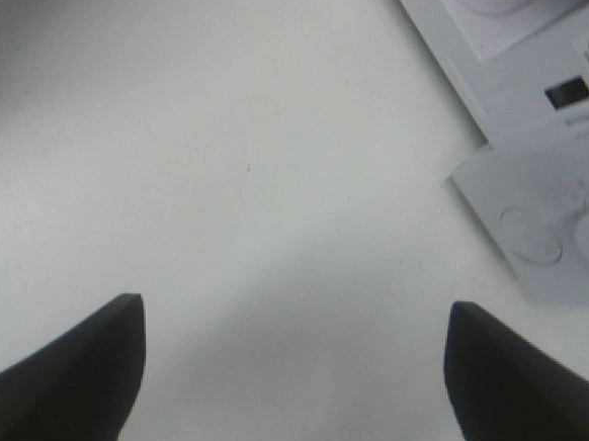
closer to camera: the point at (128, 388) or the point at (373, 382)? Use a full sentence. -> Between the point at (128, 388) and the point at (373, 382), the lens is nearest to the point at (128, 388).
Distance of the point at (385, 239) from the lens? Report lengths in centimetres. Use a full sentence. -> From the lens, the point at (385, 239) is about 28.5 centimetres away.
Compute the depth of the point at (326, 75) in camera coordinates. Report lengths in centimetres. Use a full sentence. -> The point at (326, 75) lies at roughly 28.3 centimetres from the camera.
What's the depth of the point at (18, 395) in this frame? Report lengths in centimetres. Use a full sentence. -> The distance from the camera to the point at (18, 395) is 7.1 centimetres.
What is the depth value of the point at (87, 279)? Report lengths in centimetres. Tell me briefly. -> The point at (87, 279) is at a depth of 24.2 centimetres.
